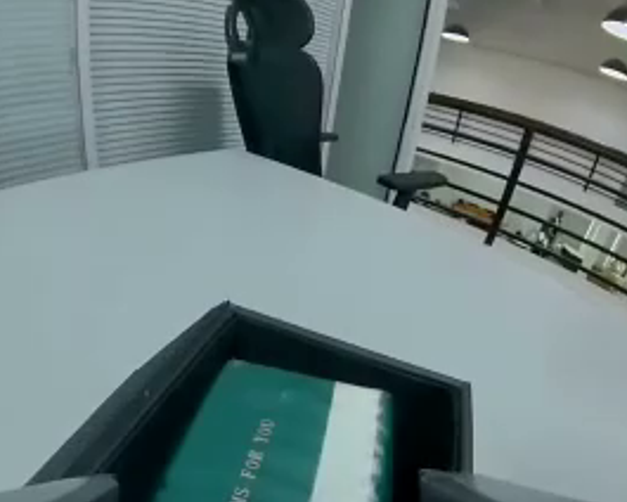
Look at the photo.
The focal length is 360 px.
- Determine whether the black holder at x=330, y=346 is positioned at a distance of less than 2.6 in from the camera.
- No.
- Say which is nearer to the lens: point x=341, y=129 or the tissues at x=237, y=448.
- The tissues at x=237, y=448.
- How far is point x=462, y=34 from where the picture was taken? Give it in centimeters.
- 457.8 cm.
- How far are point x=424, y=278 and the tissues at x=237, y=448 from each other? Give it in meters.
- 0.372 m.
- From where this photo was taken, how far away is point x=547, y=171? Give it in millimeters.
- 2325 mm.
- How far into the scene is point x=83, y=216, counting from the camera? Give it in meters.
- 0.451 m.
